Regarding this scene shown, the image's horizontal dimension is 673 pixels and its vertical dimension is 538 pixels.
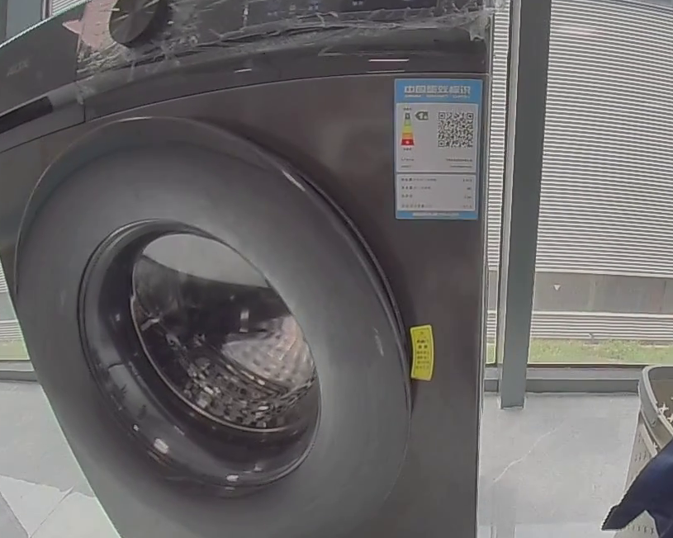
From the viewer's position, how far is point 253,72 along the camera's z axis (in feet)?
1.16

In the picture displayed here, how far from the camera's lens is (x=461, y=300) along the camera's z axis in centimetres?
35.6

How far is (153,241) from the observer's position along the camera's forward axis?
45.2 cm

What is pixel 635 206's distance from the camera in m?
0.96

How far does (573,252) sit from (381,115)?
92.1 cm

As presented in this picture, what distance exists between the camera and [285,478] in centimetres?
43.7

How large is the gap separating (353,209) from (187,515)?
42.4 cm

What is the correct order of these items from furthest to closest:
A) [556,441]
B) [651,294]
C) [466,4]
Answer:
[651,294], [556,441], [466,4]

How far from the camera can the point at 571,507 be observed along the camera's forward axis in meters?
0.66

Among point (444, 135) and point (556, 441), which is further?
point (556, 441)

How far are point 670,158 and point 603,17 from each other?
406mm

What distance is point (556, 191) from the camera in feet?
3.34

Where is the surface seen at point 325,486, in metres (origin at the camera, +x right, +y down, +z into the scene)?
(-0.021, 0.214, 0.406)

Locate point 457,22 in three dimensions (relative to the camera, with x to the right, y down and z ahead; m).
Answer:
(0.074, -0.180, 0.290)

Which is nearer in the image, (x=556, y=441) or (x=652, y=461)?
(x=652, y=461)

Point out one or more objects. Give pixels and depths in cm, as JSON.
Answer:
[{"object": "machine", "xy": [244, 304], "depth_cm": 46.0}]

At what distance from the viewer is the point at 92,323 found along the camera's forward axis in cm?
48.8

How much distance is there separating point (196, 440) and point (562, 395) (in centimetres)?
96.5
